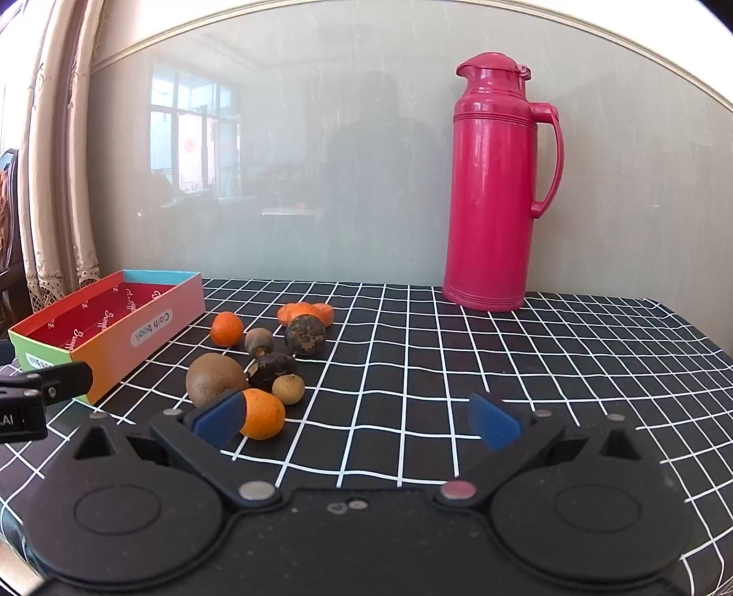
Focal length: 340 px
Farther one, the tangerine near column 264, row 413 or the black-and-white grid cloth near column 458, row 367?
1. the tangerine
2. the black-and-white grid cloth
2
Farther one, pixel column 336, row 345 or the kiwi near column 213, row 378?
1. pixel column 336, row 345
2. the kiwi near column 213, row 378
1
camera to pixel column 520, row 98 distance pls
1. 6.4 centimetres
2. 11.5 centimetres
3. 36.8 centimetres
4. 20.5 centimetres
3
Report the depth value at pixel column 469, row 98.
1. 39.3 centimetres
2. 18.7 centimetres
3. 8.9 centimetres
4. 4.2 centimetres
1
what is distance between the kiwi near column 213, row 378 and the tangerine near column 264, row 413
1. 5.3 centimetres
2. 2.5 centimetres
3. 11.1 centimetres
1
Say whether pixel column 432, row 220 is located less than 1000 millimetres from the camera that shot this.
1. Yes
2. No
1
